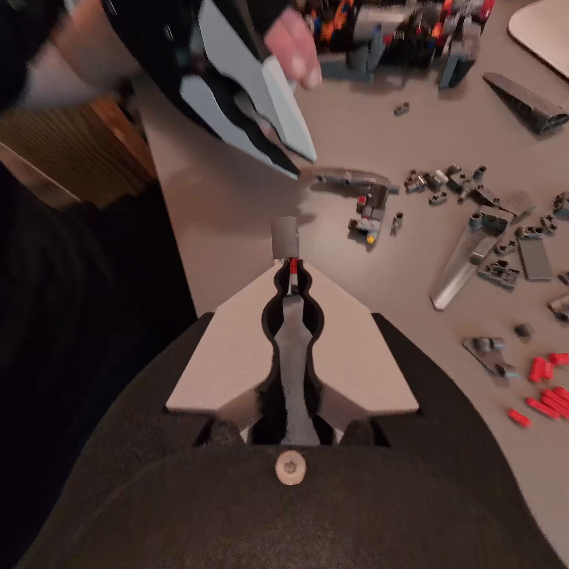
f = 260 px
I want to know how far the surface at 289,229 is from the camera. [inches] The depth is 5.8 inches.
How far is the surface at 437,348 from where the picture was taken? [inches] It's 6.8 inches away.
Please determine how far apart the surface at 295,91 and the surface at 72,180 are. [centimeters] I'd say 56.7 centimeters.
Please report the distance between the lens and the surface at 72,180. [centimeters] 59.4 centimeters, roughly.
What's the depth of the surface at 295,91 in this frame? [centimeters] I'd say 28.5 centimeters.
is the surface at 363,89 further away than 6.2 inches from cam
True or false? True.
